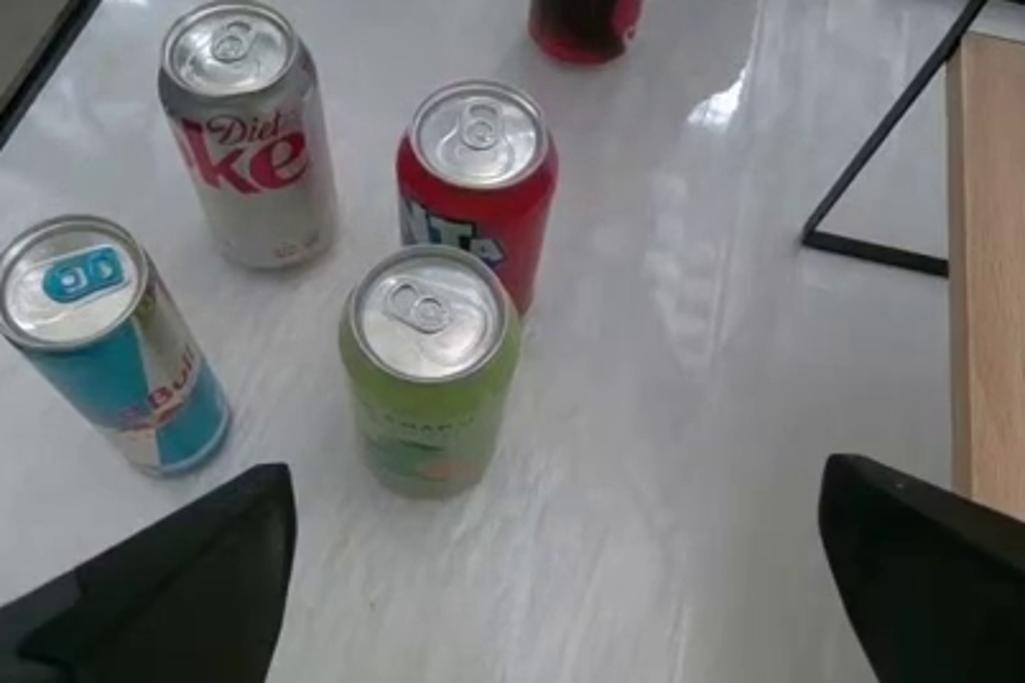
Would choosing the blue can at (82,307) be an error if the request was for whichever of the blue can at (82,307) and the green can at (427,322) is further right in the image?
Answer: Yes.
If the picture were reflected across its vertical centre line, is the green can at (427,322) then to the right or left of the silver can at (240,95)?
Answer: Left.
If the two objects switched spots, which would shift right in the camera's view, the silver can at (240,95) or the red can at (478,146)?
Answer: The silver can.
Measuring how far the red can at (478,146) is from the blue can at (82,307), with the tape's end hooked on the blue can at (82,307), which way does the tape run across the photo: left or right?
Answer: Right.
